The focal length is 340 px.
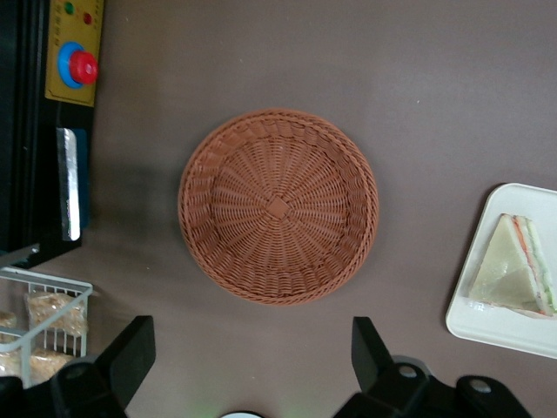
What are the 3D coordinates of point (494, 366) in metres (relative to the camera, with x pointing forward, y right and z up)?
(0.574, 0.366, -0.261)

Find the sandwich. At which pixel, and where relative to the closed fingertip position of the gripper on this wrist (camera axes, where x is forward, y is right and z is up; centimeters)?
[514, 271], offset (36.6, 38.1, -3.9)

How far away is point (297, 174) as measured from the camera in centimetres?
51.3

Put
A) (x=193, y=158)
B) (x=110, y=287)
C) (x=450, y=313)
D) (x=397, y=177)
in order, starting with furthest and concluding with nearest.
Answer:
(x=110, y=287)
(x=450, y=313)
(x=397, y=177)
(x=193, y=158)

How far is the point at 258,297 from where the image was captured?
1.721ft

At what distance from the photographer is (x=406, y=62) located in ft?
1.563

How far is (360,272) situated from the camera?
0.556 m

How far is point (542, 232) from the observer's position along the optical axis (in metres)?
0.514

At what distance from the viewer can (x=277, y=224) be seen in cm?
53.7

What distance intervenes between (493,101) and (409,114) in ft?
0.381

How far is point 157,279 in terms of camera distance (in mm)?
594

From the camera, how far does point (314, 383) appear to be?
61.4cm

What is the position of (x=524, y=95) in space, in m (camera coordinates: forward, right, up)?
(0.473, 0.343, 0.166)

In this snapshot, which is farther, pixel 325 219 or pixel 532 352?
pixel 532 352

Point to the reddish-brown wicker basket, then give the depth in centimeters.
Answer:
(278, 206), 52.9 centimeters

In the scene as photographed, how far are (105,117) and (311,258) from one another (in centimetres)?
39.6

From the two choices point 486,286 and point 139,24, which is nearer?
point 139,24

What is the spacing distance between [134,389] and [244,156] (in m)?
0.417

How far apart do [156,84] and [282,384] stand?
1.831ft
